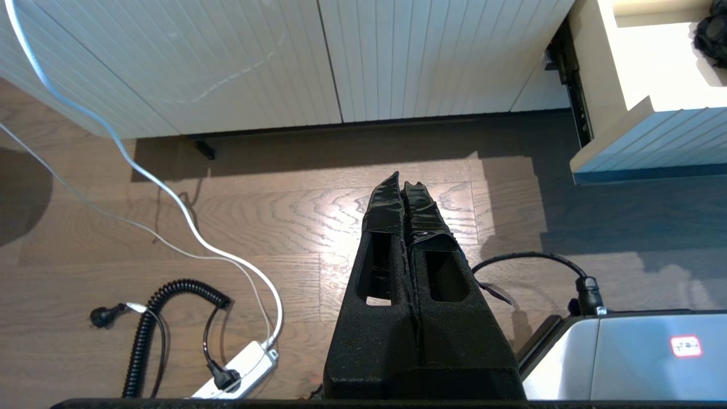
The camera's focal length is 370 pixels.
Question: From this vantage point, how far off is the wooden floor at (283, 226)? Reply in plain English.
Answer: 0.769 m.

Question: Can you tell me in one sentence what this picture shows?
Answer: A black gripper points out over a wooden floor with a white power strip and cables on the left, a silver and black device on the right, and white grooved cabinets with an open drawer at the top.

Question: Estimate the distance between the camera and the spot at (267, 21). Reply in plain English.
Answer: About 0.448 m.

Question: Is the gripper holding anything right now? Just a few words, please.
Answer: Nothing, its jaws are empty.

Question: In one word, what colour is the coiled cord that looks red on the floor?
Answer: Black

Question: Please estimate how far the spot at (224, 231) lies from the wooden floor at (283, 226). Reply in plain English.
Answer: About 0.126 m, straight-line.

